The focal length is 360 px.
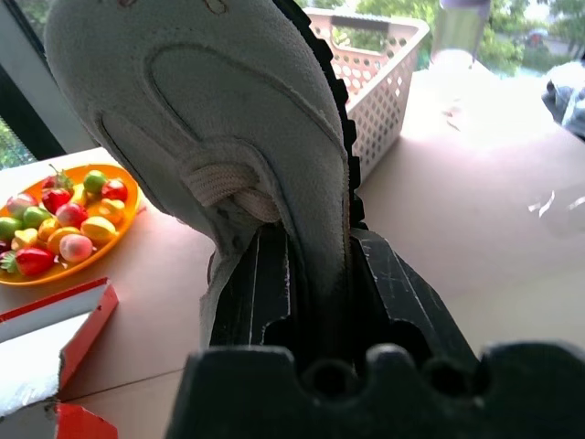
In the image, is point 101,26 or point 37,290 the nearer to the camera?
point 101,26

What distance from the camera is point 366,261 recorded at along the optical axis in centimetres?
7.3

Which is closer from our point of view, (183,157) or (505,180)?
(183,157)

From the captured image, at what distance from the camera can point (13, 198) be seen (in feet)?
1.542

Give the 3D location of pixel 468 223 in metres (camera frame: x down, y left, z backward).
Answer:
(0.004, -0.187, -0.371)

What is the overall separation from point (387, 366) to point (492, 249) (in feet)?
1.105

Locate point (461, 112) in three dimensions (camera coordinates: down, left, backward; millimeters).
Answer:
(-154, -250, -515)

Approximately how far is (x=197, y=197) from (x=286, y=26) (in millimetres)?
45

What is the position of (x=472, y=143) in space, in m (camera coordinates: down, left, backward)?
(-0.099, -0.240, -0.466)

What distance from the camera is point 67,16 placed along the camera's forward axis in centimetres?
7.7

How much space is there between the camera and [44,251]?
0.408 m

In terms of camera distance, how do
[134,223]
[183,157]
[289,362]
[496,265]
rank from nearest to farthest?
[289,362] < [183,157] < [496,265] < [134,223]

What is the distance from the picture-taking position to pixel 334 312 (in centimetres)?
7.7

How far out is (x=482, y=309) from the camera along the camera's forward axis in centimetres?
30.3

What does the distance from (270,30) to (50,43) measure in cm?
5.0

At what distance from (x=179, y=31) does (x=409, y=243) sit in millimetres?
331

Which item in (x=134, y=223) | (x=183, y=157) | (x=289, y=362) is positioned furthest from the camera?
(x=134, y=223)

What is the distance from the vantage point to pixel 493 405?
52mm

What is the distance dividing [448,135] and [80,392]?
0.502 metres

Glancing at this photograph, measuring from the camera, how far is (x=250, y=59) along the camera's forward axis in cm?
7.7

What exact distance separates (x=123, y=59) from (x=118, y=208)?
416 millimetres

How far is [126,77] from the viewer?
0.078 metres

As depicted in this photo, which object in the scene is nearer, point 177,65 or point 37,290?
point 177,65
